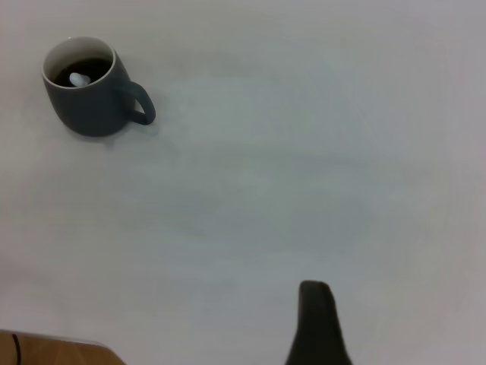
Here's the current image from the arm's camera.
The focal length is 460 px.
Taking the camera as the origin, where is the coffee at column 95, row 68? Express it as x, y, z in centimeters along x right, y down, z forward.
Answer:
(-16.8, -13.8, 54.5)
Relative to the camera, what is the 3D location of the handle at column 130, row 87? Give three values in centimeters along the axes x right, y down, z forward.
Answer:
(-12.2, -11.1, 52.4)
The camera defines the axes x right, y down, z forward. What's the position of the cup relative to it in centimeters?
Answer:
(-16.2, -8.6, 52.4)
